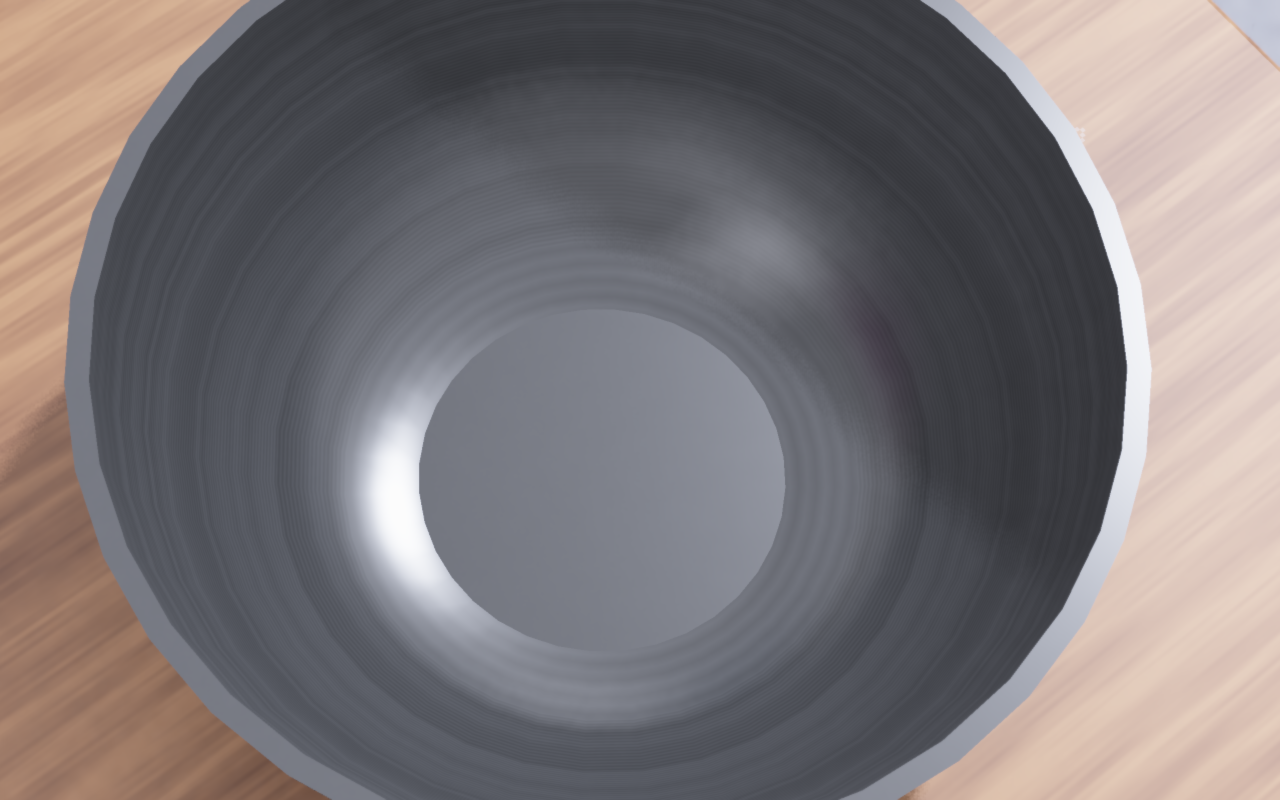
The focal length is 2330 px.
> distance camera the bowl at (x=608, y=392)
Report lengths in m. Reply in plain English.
Relative to the camera, the bowl at (x=608, y=392) sits at a depth of 0.342 m.
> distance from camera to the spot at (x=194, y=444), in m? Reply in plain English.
From the viewpoint of this photo, the spot at (x=194, y=444) is 0.312 m away.
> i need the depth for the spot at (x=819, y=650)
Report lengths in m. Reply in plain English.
The range from the camera to the spot at (x=819, y=650) is 0.322 m.
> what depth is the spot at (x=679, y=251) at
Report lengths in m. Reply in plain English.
In camera coordinates, the spot at (x=679, y=251) has a depth of 0.349 m.
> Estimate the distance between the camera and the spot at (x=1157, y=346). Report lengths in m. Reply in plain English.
From the lens, the spot at (x=1157, y=346) is about 0.353 m away.
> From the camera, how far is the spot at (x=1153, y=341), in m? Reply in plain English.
Seen from the camera, the spot at (x=1153, y=341) lies at a depth of 0.353 m.
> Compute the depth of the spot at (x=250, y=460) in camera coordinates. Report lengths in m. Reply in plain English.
The spot at (x=250, y=460) is at a depth of 0.321 m.
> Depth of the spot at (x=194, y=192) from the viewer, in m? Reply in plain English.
Measured from the camera, the spot at (x=194, y=192) is 0.312 m away.
